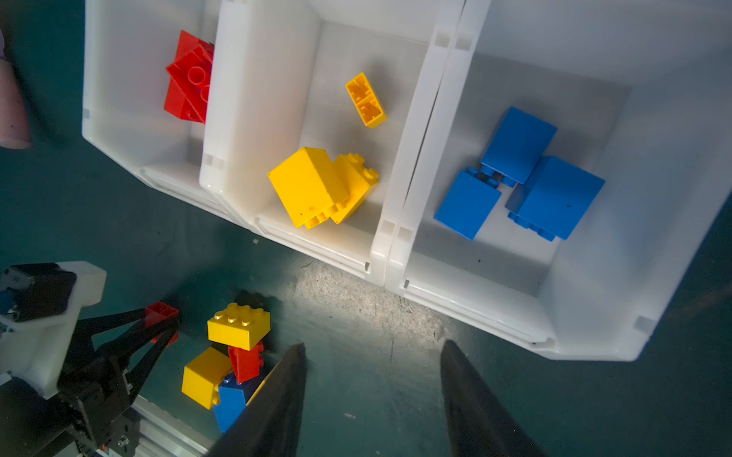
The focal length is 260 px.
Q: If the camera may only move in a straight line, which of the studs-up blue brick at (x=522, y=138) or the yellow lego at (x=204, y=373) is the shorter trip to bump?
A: the studs-up blue brick
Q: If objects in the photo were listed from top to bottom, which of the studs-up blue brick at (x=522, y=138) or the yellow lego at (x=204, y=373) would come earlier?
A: the studs-up blue brick
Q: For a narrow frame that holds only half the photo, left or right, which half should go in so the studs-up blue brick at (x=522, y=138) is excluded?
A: left
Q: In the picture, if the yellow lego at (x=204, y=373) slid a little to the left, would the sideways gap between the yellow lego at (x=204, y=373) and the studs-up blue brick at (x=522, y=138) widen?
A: yes
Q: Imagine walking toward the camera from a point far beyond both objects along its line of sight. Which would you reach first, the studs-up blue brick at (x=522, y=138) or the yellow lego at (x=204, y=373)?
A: the yellow lego
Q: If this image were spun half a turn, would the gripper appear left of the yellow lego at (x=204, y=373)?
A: yes
